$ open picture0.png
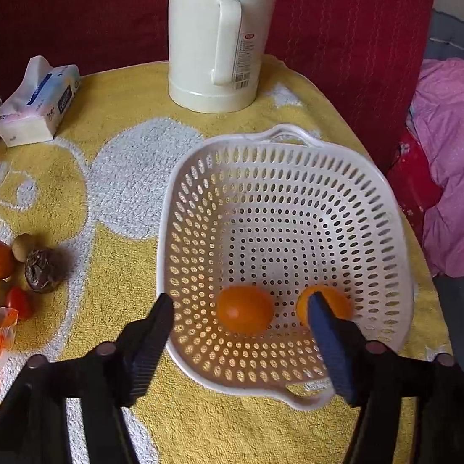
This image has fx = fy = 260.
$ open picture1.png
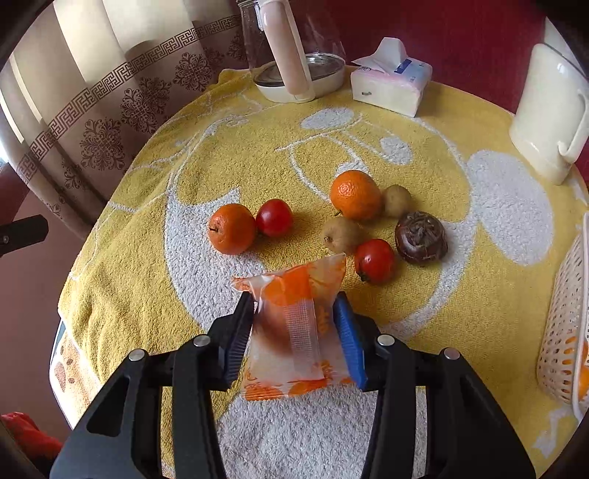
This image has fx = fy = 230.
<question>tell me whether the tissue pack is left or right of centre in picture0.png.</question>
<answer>left</answer>
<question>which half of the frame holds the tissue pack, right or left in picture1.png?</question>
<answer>right</answer>
